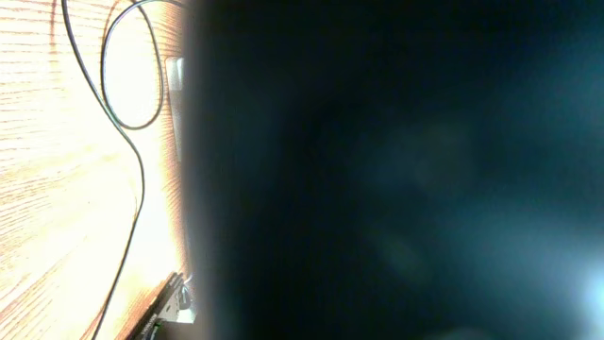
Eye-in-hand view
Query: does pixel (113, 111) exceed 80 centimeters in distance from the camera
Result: no
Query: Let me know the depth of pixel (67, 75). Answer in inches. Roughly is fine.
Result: 13 inches
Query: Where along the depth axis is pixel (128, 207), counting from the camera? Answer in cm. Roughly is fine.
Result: 46 centimeters
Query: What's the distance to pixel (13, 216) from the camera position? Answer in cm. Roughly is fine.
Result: 28 centimeters
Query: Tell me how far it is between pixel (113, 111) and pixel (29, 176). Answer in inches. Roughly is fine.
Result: 6 inches
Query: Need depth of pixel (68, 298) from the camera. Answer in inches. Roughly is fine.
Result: 14 inches
